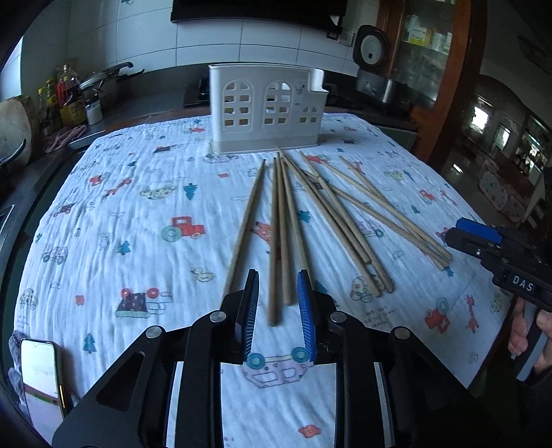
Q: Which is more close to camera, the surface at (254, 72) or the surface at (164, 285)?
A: surface at (164, 285)
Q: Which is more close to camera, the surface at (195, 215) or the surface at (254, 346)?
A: surface at (254, 346)
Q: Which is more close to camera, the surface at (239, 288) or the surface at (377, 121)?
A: surface at (239, 288)
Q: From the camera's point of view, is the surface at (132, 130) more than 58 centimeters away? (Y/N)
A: N.
